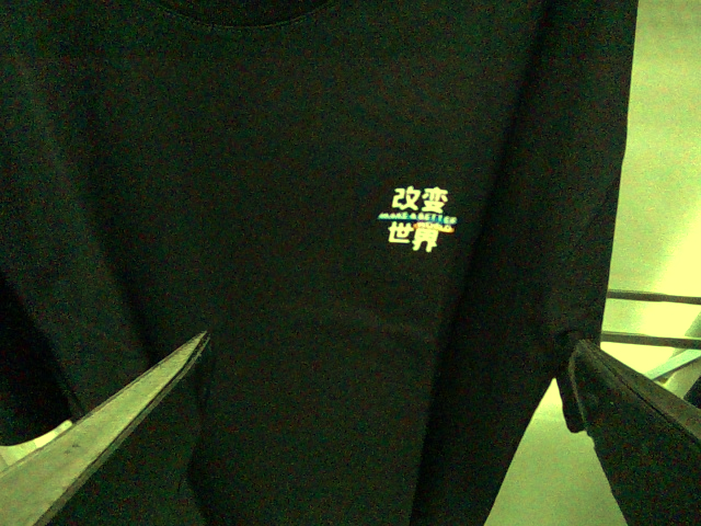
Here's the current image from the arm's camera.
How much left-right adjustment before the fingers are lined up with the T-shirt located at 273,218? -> 5.9 centimeters left
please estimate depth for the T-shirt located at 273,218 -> 28.1 centimeters
